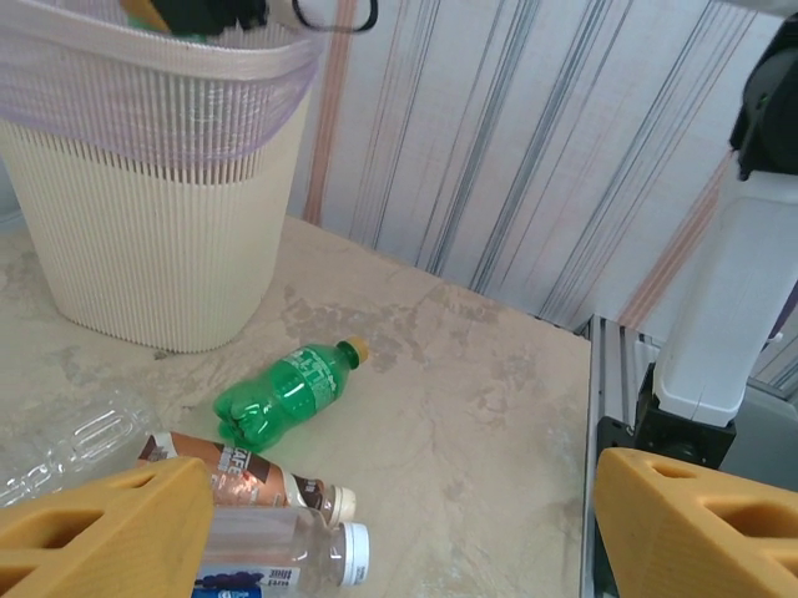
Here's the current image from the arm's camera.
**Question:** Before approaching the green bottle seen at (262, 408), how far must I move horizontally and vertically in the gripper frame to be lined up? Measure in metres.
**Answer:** 0.112 metres to the left / 0.188 metres down

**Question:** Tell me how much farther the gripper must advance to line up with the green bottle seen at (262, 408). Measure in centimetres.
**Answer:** about 25.1 centimetres

